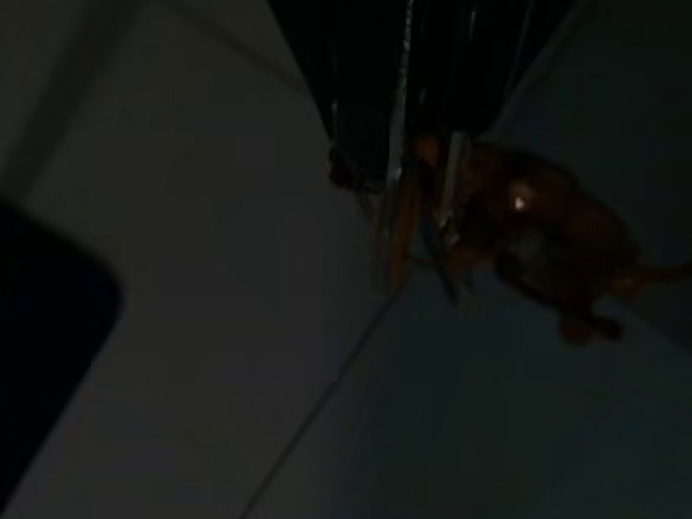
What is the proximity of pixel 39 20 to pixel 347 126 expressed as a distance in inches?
25.32

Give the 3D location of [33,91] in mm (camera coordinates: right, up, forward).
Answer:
(-273, 147, 660)

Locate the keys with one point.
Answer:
[492,228]

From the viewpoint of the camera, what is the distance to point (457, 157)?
9.4 cm

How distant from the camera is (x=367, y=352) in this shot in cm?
72.2

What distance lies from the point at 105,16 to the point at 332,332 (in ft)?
1.128

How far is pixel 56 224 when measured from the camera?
2.263 ft

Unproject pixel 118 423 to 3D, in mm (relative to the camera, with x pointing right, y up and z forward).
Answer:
(-222, -159, 745)

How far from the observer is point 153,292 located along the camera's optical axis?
2.322ft

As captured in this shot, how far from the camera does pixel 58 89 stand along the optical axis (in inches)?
25.92

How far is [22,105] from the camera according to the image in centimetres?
66.3

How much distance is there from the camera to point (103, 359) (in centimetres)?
72.6

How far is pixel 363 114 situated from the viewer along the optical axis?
86 millimetres
